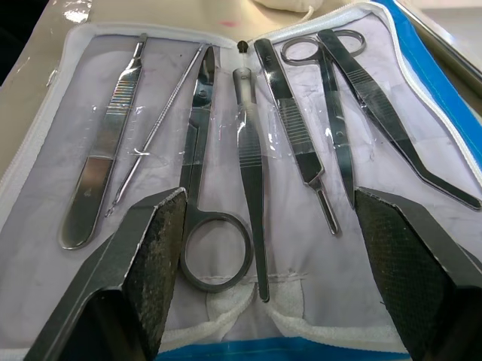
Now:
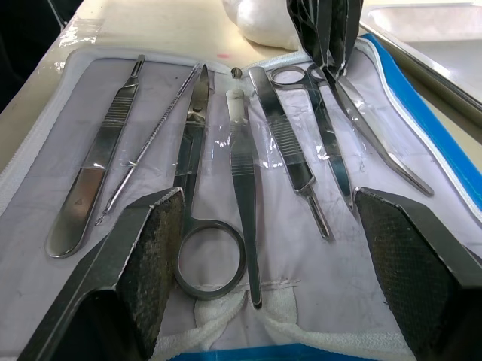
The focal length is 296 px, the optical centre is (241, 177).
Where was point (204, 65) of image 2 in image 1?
[209, 47]
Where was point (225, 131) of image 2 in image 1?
[232, 115]
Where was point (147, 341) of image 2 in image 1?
on the gripper
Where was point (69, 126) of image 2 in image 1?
[73, 113]
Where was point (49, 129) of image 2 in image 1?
[53, 116]
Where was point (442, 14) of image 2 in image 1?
out of view
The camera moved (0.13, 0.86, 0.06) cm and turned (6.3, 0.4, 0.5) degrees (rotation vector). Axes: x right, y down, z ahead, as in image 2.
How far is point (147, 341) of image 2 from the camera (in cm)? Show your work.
Match in image 1: it moves with the camera, so can't triangulate
Depth ≈ 6.2 cm
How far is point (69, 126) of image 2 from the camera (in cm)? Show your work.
Match in image 1: (73, 113)
Lens distortion: small
With the camera's turn undone = (73, 113) rotated by (-6.3, -0.4, -0.5) degrees = (73, 148)
Disparity in y = 148 - 126 = 22 px
Pixels from centre = 148 - 177 = -29 px
Depth = (focal length × move down - pixels from centre × move ahead) / disparity = (296 × 0.86 - (-29) × 0.06) / 22 = (254.56 - (-1.74)) / 22 = 256.3 / 22 = 11.7 cm
